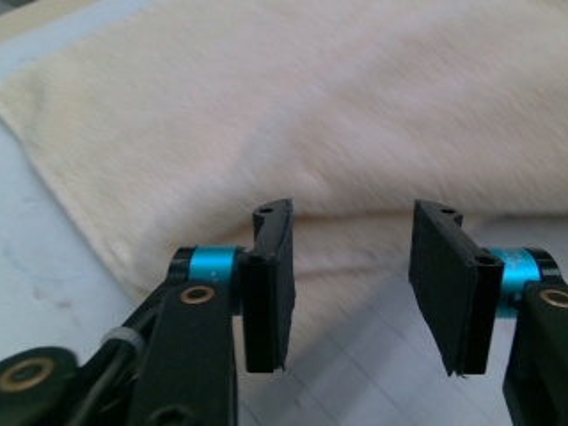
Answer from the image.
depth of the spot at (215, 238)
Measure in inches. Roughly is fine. Estimated at 6 in.
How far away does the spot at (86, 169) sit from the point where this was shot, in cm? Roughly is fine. 21 cm from the camera.
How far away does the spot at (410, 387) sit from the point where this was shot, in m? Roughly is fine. Close to 0.14 m.
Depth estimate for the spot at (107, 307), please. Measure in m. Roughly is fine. Close to 0.17 m.
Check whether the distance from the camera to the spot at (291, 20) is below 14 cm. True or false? False.
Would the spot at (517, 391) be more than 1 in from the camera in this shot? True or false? True.
